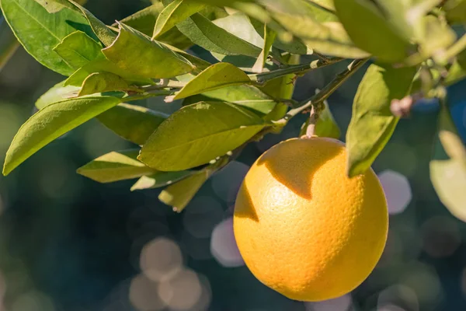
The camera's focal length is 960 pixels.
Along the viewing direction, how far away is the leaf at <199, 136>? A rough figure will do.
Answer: 18 inches
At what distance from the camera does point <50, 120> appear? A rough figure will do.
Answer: 17 inches
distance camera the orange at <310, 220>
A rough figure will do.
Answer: 18 inches
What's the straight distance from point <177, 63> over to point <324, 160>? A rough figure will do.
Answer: 3 inches
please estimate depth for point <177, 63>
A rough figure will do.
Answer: 17 inches
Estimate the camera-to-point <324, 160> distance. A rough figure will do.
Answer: 18 inches
